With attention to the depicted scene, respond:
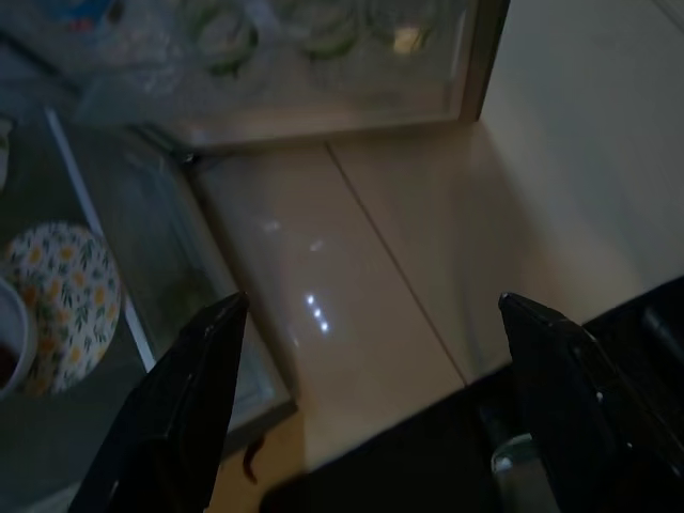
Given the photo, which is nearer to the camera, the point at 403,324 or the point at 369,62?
the point at 369,62

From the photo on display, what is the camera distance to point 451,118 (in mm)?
670

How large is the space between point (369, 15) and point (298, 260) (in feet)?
1.576

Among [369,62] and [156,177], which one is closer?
[369,62]

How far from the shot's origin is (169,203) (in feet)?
2.299

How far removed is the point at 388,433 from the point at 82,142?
0.605 meters

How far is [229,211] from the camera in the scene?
2.639ft

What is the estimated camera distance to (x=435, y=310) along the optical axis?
2.309 feet

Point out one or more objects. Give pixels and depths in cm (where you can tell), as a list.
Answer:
- flowered plate [55,290]: 47.5 cm
- floor tiles [426,245]

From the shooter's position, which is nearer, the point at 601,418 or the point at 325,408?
the point at 601,418

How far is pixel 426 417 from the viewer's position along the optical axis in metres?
0.676

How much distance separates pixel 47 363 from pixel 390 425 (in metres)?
0.483

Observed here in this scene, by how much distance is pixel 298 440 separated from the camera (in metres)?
0.702

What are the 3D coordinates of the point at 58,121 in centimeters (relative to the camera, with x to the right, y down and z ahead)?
(-34.2, -16.4, 50.9)

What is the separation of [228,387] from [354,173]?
703 mm

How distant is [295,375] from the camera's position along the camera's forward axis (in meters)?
0.721

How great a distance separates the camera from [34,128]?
0.523 meters

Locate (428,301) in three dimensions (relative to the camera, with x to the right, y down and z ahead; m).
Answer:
(0.143, 0.074, 0.708)
